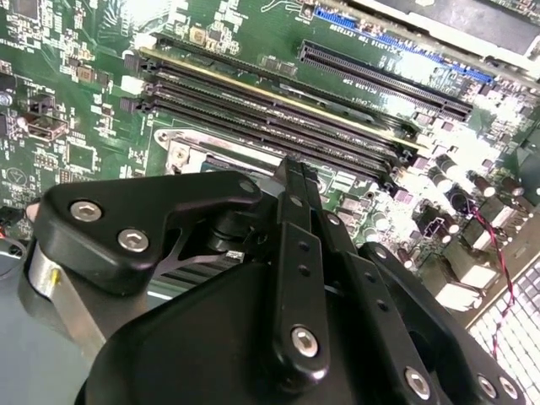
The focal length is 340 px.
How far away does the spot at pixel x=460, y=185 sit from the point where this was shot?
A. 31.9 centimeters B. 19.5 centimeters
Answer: B. 19.5 centimeters
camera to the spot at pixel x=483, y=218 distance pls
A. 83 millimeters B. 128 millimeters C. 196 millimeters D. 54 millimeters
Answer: C. 196 millimeters
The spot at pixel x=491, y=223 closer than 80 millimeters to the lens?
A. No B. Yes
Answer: A. No
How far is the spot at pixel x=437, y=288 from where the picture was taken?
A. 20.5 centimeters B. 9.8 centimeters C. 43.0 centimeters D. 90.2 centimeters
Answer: A. 20.5 centimeters
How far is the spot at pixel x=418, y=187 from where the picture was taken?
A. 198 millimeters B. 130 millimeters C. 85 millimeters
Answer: A. 198 millimeters
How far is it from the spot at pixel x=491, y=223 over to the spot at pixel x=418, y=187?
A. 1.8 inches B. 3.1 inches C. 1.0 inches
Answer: A. 1.8 inches
